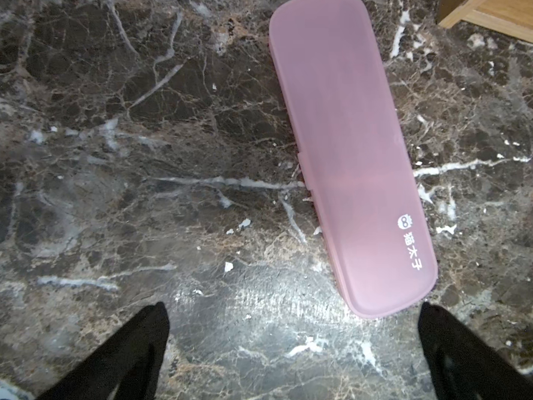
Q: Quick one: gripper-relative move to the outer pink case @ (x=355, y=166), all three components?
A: 4.0 centimetres right, 1.3 centimetres up, 9.7 centimetres forward.
